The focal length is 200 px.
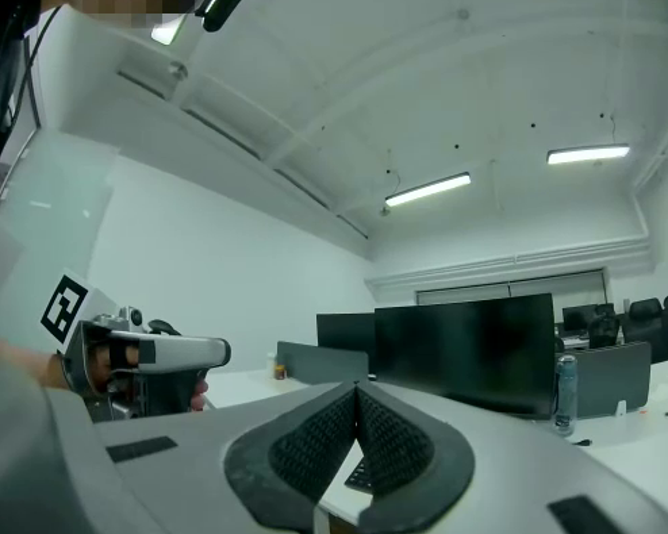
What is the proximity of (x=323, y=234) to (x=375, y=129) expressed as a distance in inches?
75.50

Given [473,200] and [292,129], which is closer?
[292,129]

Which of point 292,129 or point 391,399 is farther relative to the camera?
point 292,129

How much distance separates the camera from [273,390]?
42.49 inches

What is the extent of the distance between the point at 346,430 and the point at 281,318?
2.74 metres

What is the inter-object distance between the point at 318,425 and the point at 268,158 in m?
3.42

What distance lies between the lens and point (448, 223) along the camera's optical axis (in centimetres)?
359.0

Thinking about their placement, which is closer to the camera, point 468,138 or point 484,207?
point 468,138

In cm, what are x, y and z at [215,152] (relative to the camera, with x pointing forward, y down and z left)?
(242.0, -154.7, 160.5)

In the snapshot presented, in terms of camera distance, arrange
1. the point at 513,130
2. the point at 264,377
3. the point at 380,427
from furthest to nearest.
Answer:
the point at 513,130 → the point at 264,377 → the point at 380,427

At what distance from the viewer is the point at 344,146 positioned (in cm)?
279.4

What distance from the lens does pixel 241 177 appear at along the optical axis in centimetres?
266.5

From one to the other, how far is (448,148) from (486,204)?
1471 mm

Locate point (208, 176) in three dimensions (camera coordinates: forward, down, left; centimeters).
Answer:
(230.1, -113.9, 157.3)

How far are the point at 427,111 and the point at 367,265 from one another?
314.4 cm

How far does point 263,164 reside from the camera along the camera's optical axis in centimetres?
286.4

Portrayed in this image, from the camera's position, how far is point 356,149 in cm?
282.5

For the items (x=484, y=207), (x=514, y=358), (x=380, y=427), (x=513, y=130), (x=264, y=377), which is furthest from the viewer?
(x=484, y=207)

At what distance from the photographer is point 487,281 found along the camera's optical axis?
9.860ft

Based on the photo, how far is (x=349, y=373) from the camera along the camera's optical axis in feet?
3.38

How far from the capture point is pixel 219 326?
6.713ft

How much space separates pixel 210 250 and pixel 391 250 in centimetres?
346.3

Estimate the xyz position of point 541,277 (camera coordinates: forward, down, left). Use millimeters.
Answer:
(2491, 125, -3534)
